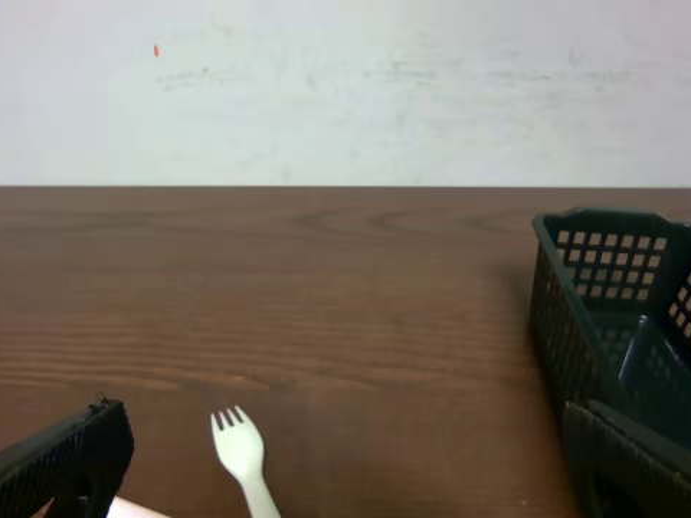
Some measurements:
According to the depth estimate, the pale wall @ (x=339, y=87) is 55 cm from the camera.
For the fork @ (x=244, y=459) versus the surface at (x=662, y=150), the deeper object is the surface at (x=662, y=150).
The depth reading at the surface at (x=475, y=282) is 43 cm.
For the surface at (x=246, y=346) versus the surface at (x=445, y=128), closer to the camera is the surface at (x=246, y=346).
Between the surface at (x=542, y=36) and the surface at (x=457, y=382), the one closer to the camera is the surface at (x=457, y=382).
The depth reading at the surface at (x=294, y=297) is 41 cm.
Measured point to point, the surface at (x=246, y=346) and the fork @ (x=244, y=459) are 10 cm apart.
